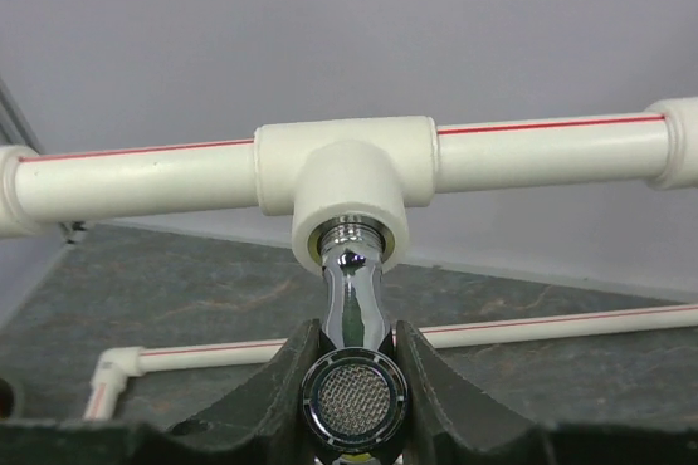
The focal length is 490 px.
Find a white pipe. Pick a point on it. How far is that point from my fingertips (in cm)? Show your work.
Where the fingertips would meet: pixel (358, 332), depth: about 14.9 cm
White pipe: pixel (598, 148), depth: about 16.7 cm
Ahead = object depth - fingertip depth = 16.7 - 14.9 = 1.8 cm
Right of the fingertips: about 8.2 cm
Down from the fingertips: about -6.0 cm
Distance = sqrt(ahead^2 + right^2 + down^2) = sqrt(1.8^2 + 8.2^2 + (-6.0)^2) = 10.3 cm
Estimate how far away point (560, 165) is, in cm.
16.7
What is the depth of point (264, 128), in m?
0.172
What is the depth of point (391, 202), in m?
0.155
